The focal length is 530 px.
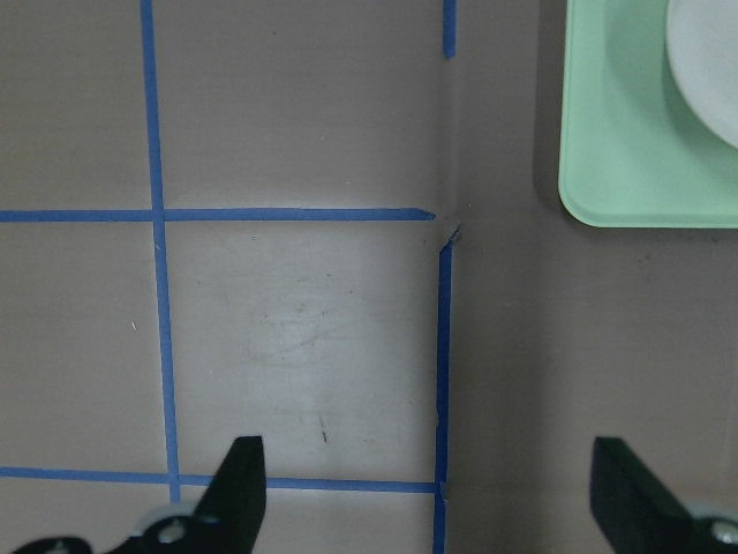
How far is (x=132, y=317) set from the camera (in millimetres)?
461

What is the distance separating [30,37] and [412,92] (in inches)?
12.40

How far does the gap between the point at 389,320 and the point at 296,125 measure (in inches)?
6.94

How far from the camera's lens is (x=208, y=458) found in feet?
1.560

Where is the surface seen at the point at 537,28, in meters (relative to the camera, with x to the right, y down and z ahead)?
(0.126, -0.190, 0.409)

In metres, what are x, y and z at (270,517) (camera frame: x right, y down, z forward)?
(-0.093, 0.217, 0.480)

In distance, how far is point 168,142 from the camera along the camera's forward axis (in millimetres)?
438

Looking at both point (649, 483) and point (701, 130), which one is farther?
point (701, 130)

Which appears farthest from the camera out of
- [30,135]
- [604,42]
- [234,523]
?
[30,135]

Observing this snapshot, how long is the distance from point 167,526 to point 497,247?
1.204ft

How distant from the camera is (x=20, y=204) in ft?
1.487

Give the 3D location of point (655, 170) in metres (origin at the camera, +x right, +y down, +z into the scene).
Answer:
(0.219, -0.082, 0.415)

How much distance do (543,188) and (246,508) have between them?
14.27 inches

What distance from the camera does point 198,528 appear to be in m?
0.107

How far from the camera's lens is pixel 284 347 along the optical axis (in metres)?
0.457

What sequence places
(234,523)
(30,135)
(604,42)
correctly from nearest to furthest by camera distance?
(234,523) → (604,42) → (30,135)

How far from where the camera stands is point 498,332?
1.457ft

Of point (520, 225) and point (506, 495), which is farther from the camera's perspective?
point (506, 495)

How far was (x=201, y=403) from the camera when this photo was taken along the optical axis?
1.537ft

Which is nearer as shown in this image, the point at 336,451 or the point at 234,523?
the point at 234,523

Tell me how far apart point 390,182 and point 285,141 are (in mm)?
92

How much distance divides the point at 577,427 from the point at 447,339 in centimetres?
13.3

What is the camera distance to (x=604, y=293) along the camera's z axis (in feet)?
1.424
